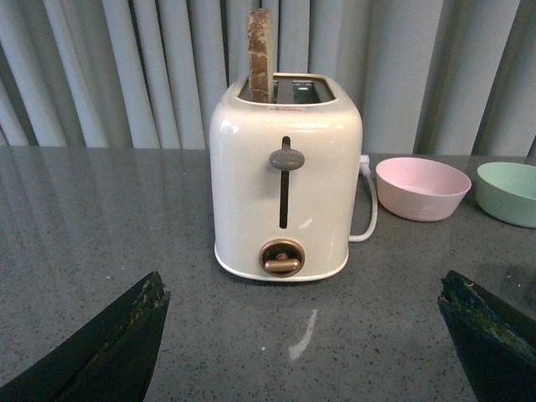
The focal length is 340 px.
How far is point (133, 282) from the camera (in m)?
0.32
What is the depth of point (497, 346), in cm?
7.7
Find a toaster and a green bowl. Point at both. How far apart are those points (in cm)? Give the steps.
Toaster: at (286, 155), depth ≈ 22.8 cm
Green bowl: at (517, 204), depth ≈ 40.1 cm
Gap in the image plane ≈ 29.3 cm
Depth gap = 40.1 - 22.8 = 17.3 cm
Total distance = √(gap in the image plane² + depth gap²) = √(29.3² + 17.3²) = 34.0 cm
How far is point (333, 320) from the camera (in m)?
0.28
